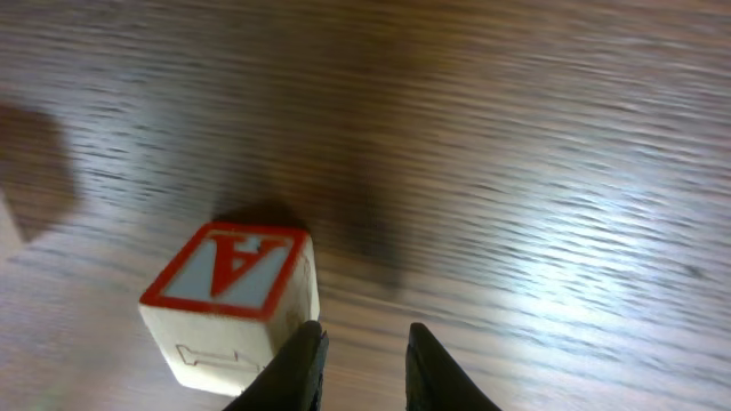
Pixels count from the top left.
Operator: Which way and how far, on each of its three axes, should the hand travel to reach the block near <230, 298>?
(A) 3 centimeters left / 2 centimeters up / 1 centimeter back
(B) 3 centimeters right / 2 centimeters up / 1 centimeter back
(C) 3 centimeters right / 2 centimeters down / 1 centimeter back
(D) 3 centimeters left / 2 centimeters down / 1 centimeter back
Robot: (A)
